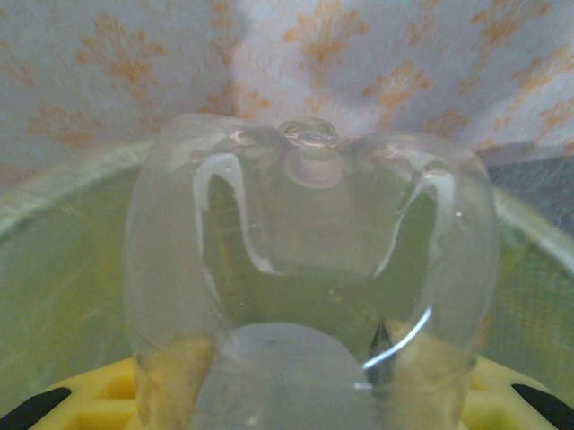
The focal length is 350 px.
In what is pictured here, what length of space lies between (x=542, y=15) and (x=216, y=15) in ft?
0.807

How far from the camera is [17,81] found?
0.804 feet

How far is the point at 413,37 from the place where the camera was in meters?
0.266

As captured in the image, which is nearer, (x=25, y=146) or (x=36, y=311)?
(x=36, y=311)

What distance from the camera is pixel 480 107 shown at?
0.354 m

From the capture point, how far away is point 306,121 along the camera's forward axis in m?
0.330

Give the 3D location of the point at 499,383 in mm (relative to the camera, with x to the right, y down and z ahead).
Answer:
(38, 30, 62)

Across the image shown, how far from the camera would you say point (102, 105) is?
27.5 cm

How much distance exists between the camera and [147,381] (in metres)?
0.072

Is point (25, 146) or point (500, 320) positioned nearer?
point (500, 320)

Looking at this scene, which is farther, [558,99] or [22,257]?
[558,99]

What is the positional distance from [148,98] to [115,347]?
7.27 inches

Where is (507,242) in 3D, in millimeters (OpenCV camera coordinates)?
(80, 9, 125)

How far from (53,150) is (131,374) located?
12.12 inches

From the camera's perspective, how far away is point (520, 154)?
1.480ft

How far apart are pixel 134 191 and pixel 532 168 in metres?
0.509

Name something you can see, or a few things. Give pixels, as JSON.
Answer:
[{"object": "clear bottle", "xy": [309, 260]}]

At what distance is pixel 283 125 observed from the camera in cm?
33.1
